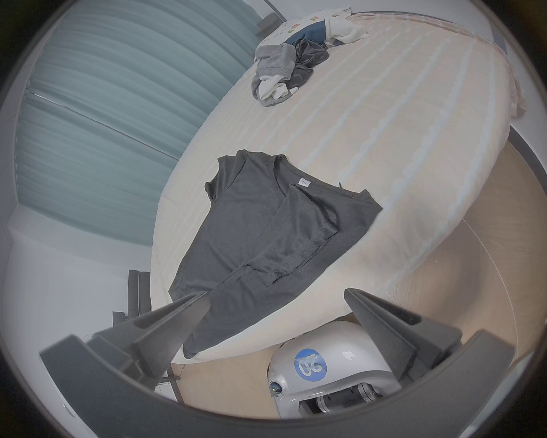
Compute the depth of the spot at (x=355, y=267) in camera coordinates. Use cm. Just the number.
16.1
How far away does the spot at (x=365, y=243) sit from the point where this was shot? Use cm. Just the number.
16.1
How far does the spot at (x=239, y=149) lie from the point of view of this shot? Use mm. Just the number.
430
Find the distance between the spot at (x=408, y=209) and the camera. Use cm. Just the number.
13.8
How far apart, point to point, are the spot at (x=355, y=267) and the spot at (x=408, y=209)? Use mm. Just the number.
97
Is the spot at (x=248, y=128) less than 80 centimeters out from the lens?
Yes.
